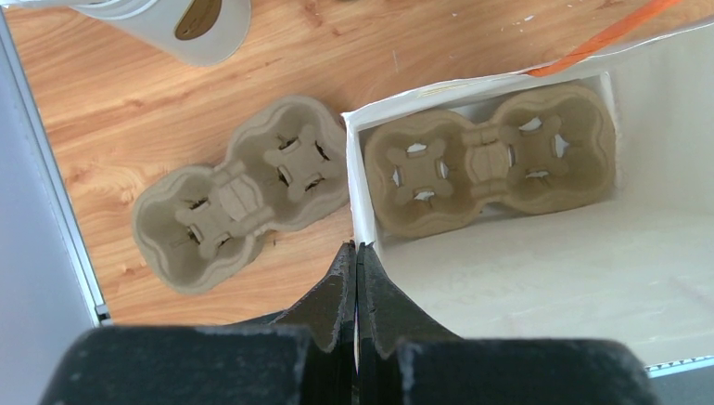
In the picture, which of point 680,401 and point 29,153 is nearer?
point 680,401

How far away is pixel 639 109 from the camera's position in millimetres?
280

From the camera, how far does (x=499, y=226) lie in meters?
0.316

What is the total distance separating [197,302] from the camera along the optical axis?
443 millimetres

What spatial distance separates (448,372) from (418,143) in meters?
0.292

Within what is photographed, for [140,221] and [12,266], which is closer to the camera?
[140,221]

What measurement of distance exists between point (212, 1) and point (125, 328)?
0.361 m

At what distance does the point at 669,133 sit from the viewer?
0.256 meters

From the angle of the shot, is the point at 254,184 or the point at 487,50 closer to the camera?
the point at 254,184

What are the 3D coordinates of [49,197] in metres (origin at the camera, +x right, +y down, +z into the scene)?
(-0.383, -0.006, 0.498)

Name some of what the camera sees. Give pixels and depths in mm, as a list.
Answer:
- brown pulp carrier (490,154): 301 mm

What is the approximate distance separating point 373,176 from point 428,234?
67 mm

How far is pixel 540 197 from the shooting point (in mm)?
306

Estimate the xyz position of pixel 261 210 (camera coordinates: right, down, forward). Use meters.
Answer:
(-0.083, 0.007, 0.351)

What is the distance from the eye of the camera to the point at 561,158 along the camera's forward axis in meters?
0.317

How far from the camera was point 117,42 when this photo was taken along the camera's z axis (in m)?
0.425

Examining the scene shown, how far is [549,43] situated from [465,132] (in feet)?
0.544

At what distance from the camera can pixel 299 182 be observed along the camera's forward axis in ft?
1.264
